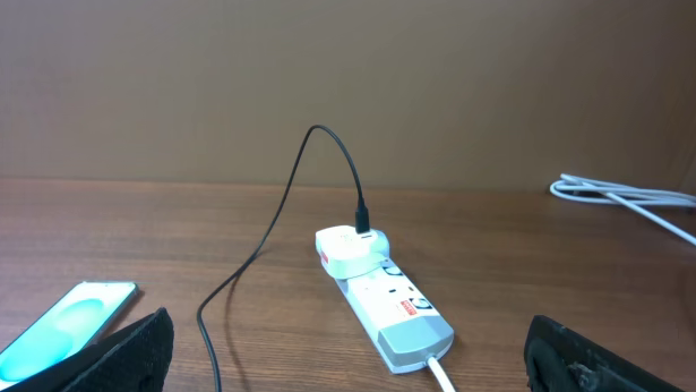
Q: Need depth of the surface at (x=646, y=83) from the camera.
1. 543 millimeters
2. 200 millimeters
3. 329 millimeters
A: 1.
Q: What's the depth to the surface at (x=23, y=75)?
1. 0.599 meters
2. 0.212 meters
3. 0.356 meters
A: 1.
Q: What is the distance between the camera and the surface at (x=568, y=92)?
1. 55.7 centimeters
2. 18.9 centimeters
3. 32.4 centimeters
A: 1.
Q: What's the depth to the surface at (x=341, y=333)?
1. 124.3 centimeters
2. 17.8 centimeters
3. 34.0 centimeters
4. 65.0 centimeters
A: 3.
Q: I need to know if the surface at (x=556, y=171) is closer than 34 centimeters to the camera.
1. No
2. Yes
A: 1.
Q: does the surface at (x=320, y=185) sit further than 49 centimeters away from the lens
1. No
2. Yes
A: 2.
